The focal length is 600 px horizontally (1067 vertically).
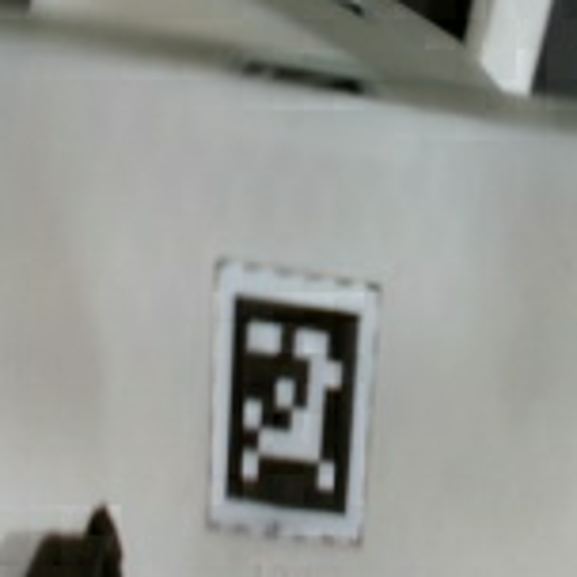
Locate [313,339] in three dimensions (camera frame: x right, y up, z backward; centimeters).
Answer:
(0.4, -0.4, -9.3)

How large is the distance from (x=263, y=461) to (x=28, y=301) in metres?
0.038

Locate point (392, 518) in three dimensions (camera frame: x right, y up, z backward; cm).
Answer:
(1.7, -2.1, -9.8)

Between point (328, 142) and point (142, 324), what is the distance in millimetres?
32

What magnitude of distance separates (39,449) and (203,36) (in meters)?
0.052

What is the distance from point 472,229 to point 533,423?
0.022 meters

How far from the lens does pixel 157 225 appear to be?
91 mm

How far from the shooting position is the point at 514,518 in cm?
9.8

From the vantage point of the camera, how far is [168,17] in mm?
120

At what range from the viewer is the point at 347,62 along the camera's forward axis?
0.119m

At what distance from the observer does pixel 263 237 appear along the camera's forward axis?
91mm

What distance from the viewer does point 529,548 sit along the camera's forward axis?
99 millimetres

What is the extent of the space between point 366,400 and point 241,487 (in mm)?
22

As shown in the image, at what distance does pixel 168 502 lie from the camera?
0.323ft

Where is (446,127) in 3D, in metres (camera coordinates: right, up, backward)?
(0.023, 0.013, -0.086)

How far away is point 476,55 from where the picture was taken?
0.229 metres

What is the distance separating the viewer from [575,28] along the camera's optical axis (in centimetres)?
24.7

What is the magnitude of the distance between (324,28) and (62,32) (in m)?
0.059
